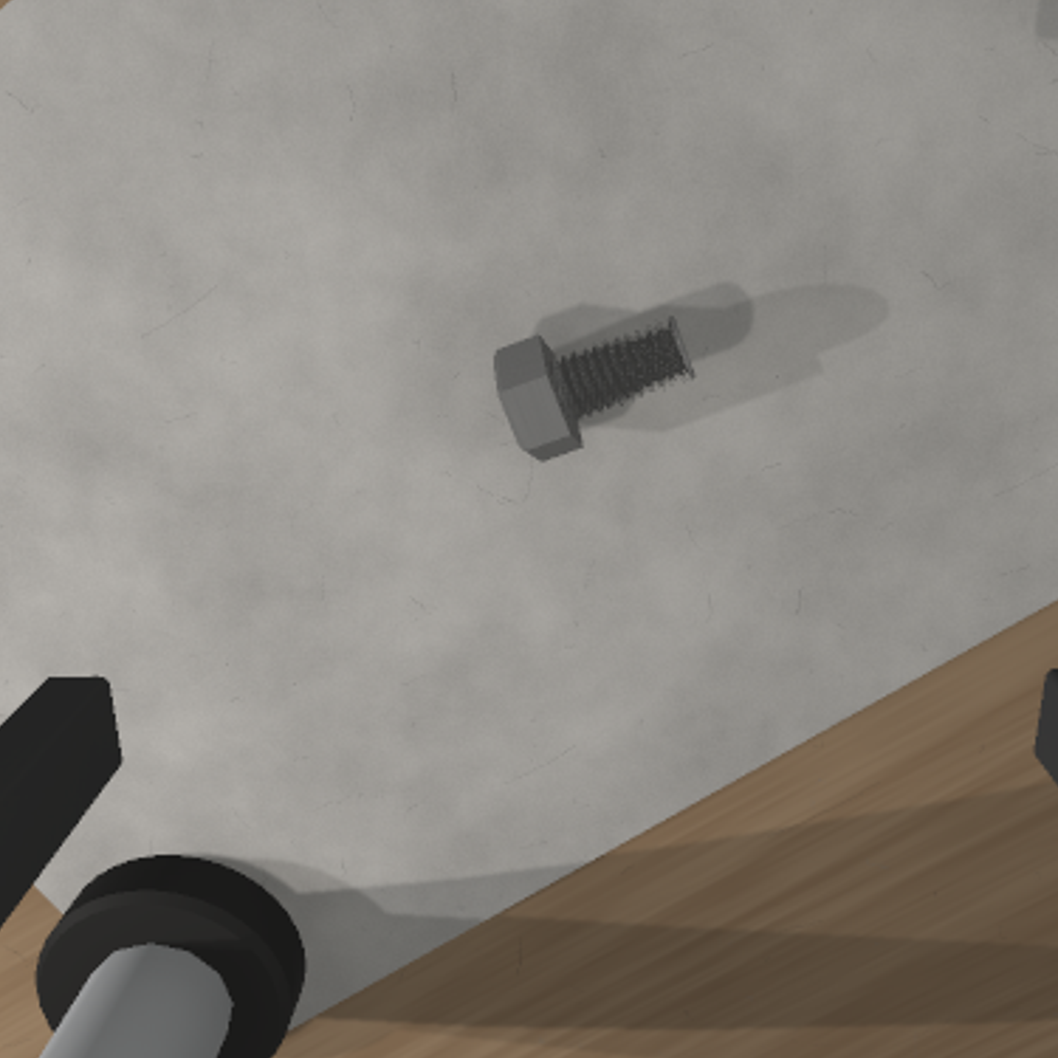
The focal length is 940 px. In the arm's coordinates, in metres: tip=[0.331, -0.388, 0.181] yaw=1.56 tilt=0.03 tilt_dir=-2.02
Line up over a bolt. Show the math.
Bolt: at (579, 385)
Spot straight below the gripper: (597, 391)
Error right in the image: about -0.005 m
Error up in the image: about 0.001 m
Image right, in the arm's axes = (cos(yaw), sin(yaw)) = (cos(1.56), sin(1.56)) = (0.011, 1.000)
Image up, in the arm's axes = (-sin(yaw), cos(yaw)) = (-1.000, 0.011)
Move = error right * image right + error up * image up = -0.005 * (0.011, 1.000) + 0.001 * (-1.000, 0.011) = (-0.001, -0.005) m
Goal = tip + move = (0.331, -0.388) + (-0.001, -0.005) = (0.330, -0.393) m
Length of the move = sqrt((-0.001)^2 + (-0.005)^2) = 0.005 m
Lined up to begin with (within 0.02 m)? 0.005 < 0.02, so yes
